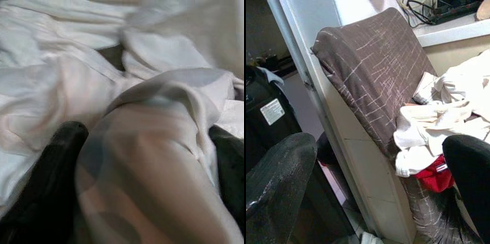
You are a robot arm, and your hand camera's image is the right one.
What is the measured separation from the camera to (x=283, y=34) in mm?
542

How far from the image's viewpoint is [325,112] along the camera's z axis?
666 mm

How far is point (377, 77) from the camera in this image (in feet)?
1.315

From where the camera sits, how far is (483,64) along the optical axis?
17.43 inches

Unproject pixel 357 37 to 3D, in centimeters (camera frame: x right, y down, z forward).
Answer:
(-2.1, -16.4, 39.7)

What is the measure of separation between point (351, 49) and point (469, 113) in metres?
0.232

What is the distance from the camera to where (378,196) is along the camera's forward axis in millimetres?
801

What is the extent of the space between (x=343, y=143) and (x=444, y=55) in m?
0.439

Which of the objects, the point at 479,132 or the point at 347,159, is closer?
the point at 479,132

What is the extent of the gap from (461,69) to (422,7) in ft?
1.538

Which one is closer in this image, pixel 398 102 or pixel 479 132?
pixel 479 132

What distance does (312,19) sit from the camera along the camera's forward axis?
50.2 cm

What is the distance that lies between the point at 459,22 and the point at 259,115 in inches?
25.00

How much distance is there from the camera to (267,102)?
53.0 centimetres

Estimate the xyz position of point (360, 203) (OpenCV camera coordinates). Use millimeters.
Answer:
(-34, 350, 885)

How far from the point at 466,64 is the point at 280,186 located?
1.588 feet

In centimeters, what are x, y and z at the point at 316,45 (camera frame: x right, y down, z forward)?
(-8.8, -13.1, 35.2)

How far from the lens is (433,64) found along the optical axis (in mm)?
671

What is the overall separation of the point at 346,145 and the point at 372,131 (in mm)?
338

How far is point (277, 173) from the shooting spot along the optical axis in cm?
6.5

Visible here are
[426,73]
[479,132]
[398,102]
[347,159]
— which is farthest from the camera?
[347,159]

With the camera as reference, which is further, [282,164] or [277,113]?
[277,113]

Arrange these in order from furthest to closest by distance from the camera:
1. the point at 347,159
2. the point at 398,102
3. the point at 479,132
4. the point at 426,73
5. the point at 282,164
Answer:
the point at 347,159, the point at 426,73, the point at 398,102, the point at 479,132, the point at 282,164
